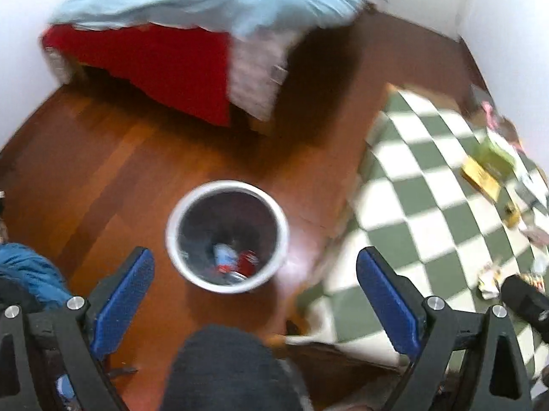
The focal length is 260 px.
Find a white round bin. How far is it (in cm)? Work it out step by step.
Location: (228, 189)
Opposite edges: (166, 223), (288, 250)
Size in the image = sqrt((288 - 166)^2 + (250 - 223)^2) = 125 px
True size: about 25.9 cm
Distance from the camera = focal length * true size / size in the image = 260 * 25.9 / 125 = 53.9 cm
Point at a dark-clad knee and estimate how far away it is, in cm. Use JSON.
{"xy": [227, 382], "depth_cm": 20.6}
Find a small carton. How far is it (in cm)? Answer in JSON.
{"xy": [225, 253], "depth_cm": 71.0}
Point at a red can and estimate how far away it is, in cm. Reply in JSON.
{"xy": [248, 260], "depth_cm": 67.3}
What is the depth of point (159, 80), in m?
0.93
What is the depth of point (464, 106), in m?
1.17
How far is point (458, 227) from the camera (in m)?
0.33
